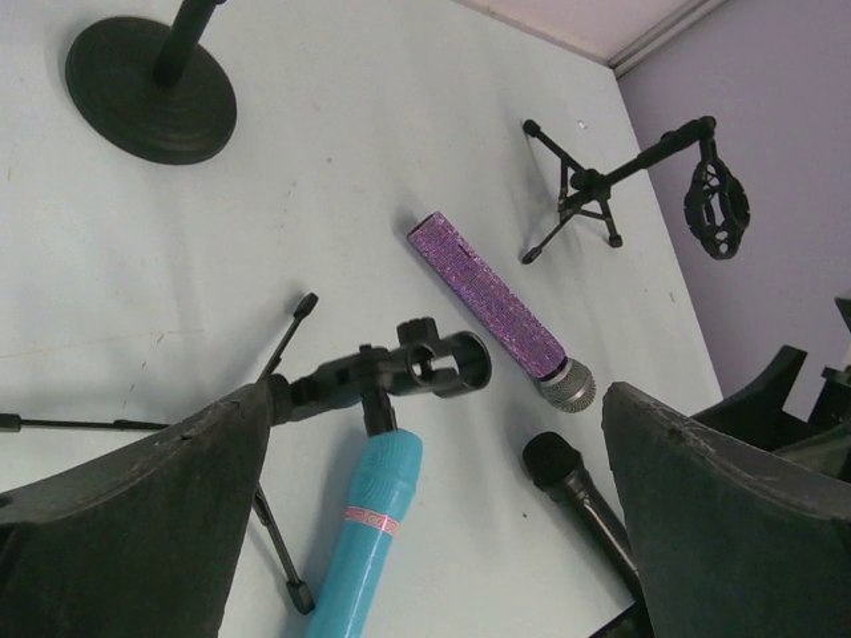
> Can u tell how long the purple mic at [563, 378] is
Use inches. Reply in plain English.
Measured end to end, the purple mic at [563, 378] is approximately 9.1 inches.
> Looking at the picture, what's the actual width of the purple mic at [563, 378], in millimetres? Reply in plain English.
The real width of the purple mic at [563, 378] is roughly 39 millimetres.
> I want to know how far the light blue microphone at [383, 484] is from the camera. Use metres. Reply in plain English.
From the lens, the light blue microphone at [383, 484] is about 0.383 metres away.
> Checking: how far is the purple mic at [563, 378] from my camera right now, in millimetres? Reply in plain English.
The purple mic at [563, 378] appears at a camera distance of 538 millimetres.
